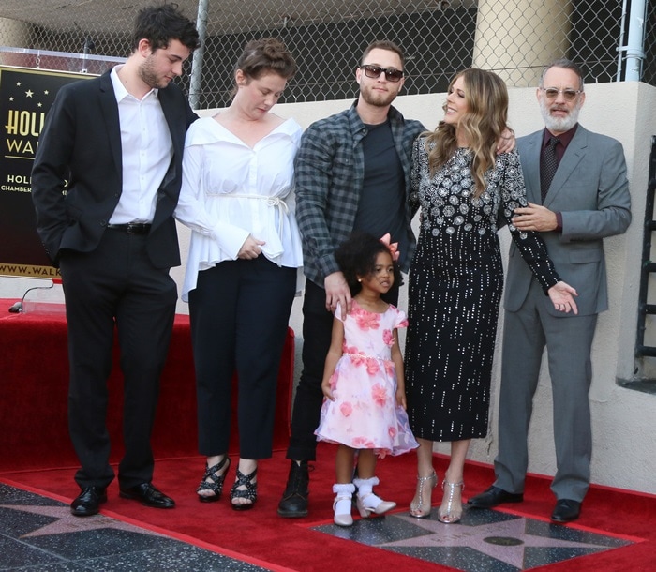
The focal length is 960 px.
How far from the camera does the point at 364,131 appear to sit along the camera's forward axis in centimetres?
343

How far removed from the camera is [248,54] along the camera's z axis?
339 centimetres

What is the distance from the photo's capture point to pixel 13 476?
12.5 feet

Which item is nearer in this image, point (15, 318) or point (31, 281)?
point (15, 318)

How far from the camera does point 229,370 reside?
3.57 metres

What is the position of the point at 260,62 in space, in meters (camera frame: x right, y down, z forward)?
(-0.24, -0.78, 3.35)

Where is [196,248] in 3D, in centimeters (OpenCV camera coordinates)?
(-48, -13, 347)

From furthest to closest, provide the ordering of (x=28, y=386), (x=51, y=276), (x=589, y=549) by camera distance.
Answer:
(x=51, y=276)
(x=28, y=386)
(x=589, y=549)

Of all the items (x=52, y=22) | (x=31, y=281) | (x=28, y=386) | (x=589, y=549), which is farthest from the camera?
(x=52, y=22)

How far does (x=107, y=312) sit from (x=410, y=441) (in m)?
1.16

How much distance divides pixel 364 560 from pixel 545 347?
1.65 meters

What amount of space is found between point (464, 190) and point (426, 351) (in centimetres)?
58

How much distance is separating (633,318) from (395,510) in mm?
1328

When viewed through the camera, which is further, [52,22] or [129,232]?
[52,22]

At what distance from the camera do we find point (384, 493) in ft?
12.6

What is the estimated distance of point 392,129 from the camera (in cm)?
350

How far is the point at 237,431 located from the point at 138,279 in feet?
4.65

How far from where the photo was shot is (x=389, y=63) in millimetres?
3346

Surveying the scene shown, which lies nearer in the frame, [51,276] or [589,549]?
[589,549]

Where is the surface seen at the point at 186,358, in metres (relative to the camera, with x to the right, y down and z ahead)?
(-0.65, 0.33, 4.36)

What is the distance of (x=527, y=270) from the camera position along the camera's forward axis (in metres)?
3.71

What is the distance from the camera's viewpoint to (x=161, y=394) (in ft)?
14.1

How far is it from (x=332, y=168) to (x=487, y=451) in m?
1.63
